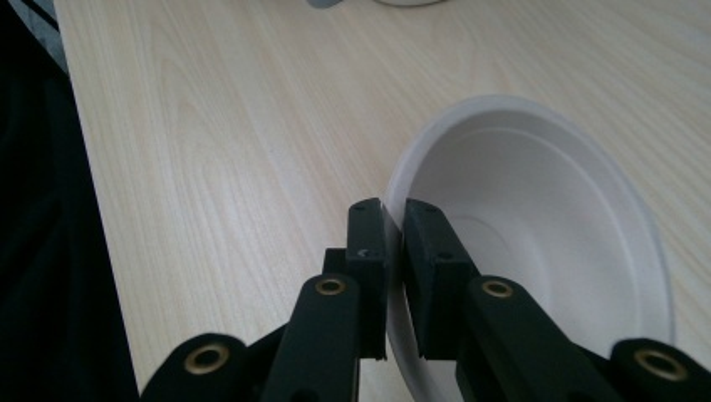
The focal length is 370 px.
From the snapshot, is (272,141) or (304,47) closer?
(272,141)

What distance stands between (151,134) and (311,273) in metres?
0.142

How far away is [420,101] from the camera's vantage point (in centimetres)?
22.0

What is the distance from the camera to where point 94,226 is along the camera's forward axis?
0.957ft

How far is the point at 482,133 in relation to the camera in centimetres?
14.4

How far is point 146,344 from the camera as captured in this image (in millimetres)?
185

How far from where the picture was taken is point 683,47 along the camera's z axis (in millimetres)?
212

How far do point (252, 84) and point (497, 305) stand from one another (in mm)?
221

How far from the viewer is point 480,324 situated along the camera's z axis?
0.061 metres

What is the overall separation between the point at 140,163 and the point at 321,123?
0.381 ft

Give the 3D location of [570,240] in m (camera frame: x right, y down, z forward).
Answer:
(0.096, 0.017, 0.160)

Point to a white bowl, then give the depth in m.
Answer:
(537,252), 0.168 m

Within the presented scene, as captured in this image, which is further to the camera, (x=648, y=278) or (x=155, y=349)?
(x=155, y=349)

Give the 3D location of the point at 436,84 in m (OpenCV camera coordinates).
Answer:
(0.050, -0.071, 0.223)

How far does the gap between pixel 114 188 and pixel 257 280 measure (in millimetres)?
112

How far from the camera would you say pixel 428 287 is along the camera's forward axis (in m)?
0.073

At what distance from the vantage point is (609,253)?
14.5cm

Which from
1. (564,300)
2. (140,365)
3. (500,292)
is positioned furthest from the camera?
(140,365)
